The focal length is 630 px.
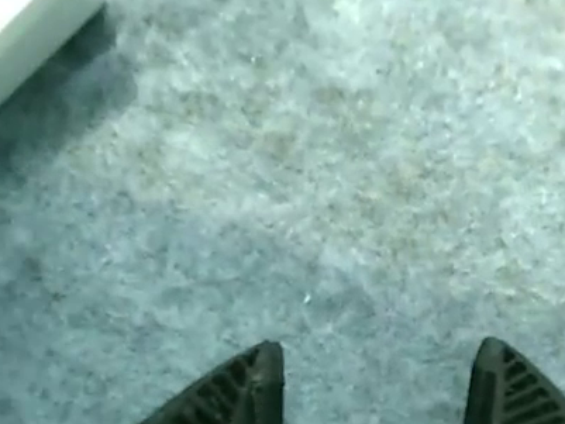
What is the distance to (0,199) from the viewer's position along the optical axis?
0.424ft

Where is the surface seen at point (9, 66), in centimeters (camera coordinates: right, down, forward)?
(-4.9, -2.6, 12.1)

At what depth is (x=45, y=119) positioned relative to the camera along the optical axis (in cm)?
13.1

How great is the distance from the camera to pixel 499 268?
0.403 ft

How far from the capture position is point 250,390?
10.2 centimetres

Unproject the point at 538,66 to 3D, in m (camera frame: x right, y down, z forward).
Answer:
(0.052, -0.030, 0.127)

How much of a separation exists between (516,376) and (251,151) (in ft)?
0.21

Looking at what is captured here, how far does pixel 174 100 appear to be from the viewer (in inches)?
5.12

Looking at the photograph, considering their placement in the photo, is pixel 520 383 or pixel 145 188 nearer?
pixel 520 383

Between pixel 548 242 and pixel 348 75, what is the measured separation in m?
0.05

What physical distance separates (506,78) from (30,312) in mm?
105

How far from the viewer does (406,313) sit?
12.3cm

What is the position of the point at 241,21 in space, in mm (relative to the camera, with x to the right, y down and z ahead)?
(-8, -38, 131)

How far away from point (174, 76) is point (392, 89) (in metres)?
0.04

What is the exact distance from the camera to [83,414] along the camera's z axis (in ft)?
0.41

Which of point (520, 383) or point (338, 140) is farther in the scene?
point (338, 140)

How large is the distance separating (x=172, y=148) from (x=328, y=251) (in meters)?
0.04

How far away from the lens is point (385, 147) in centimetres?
12.7

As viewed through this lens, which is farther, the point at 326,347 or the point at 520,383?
the point at 326,347

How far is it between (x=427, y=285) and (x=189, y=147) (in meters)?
0.06

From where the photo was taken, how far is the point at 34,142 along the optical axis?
130 mm
